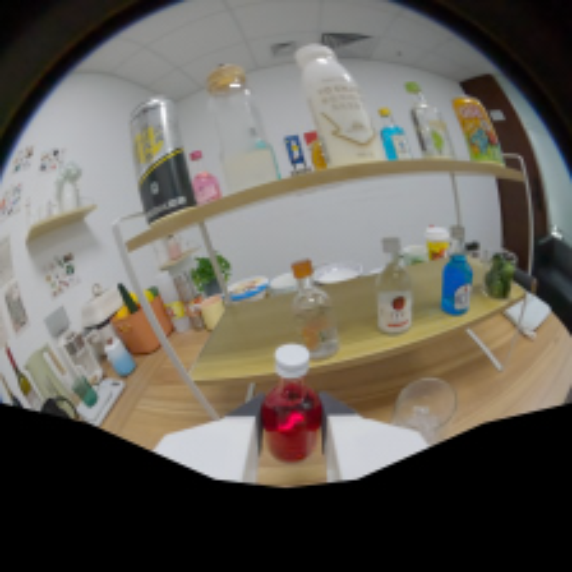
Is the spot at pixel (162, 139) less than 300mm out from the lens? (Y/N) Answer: Y
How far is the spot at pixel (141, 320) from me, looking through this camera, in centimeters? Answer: The spot at pixel (141, 320) sits about 58.1cm away.
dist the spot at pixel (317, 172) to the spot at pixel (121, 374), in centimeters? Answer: It's about 73.8cm.
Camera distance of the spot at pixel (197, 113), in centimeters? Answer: Its depth is about 151.7cm.
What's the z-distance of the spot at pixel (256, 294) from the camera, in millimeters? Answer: The spot at pixel (256, 294) sits about 599mm away.
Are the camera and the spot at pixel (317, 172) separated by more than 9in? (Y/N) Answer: N
